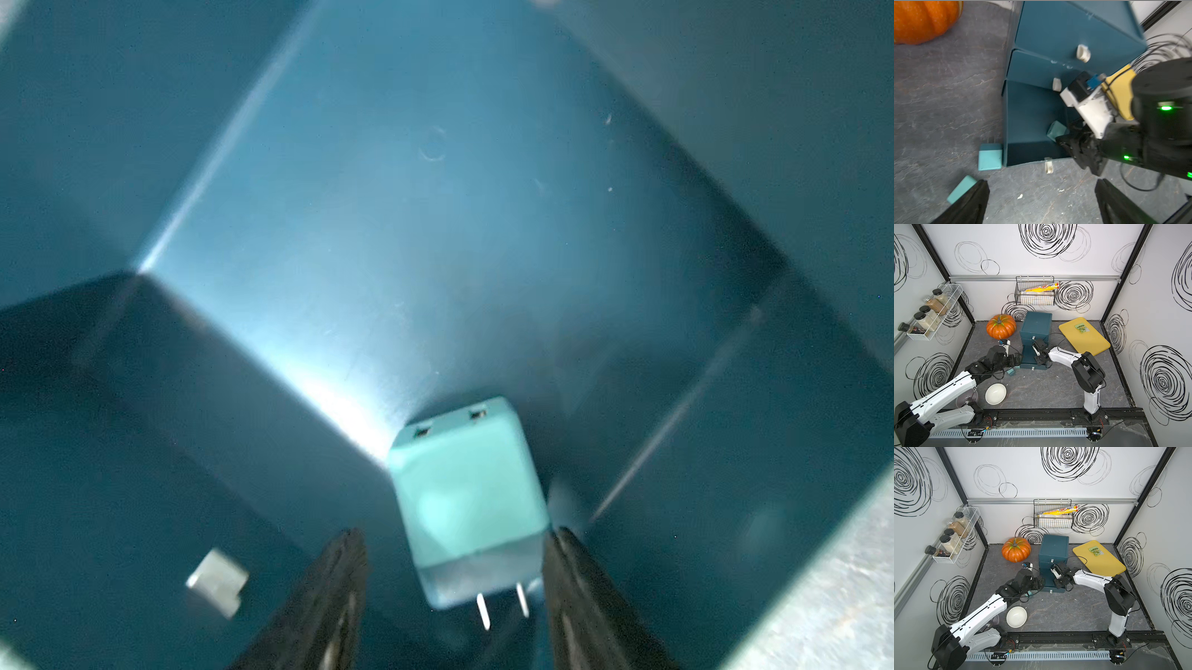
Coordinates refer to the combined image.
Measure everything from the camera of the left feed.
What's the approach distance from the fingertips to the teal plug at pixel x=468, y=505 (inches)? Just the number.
0.5
